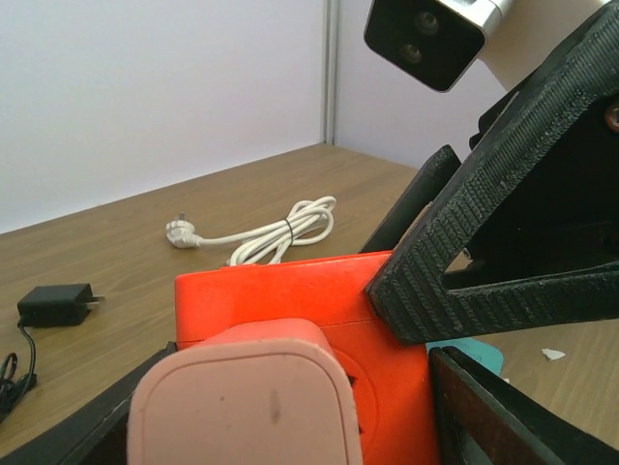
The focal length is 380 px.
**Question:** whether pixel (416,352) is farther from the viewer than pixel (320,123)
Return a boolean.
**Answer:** False

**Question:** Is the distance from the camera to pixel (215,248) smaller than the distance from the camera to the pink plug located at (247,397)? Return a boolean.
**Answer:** False

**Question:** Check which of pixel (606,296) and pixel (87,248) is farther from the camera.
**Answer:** Pixel (87,248).

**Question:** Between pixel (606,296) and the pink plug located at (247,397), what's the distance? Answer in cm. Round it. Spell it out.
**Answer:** Eight centimetres.

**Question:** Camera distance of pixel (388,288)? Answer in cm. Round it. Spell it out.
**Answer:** Eight centimetres.

